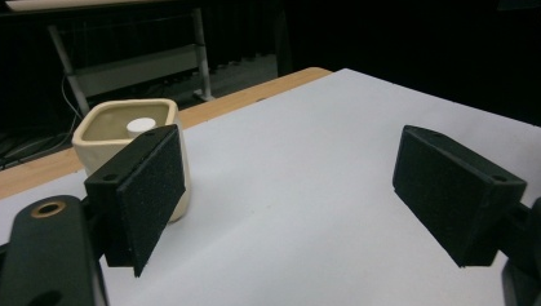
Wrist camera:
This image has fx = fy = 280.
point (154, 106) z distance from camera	0.293 meters
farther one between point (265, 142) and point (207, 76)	Point (207, 76)
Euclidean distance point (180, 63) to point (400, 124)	1.649 meters
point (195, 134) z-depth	0.447 meters
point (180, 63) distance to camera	1.812 meters
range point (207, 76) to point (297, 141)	1.614 meters
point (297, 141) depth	0.431 meters
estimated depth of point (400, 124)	0.474 meters
